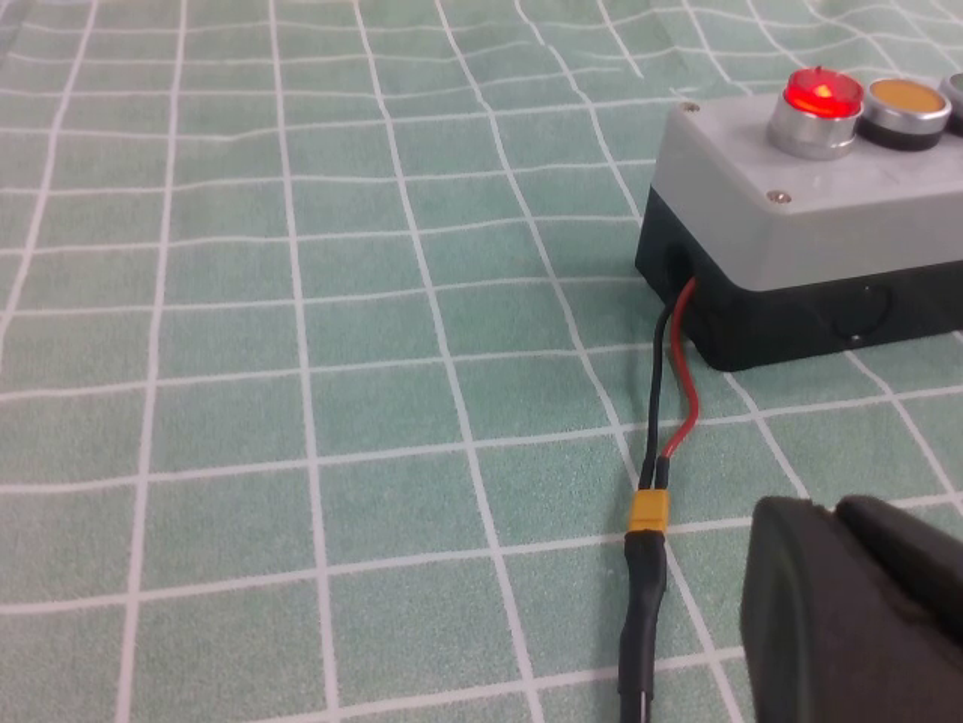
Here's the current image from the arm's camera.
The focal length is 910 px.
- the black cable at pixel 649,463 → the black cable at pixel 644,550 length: 3.5cm
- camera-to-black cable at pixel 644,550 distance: 25.1cm
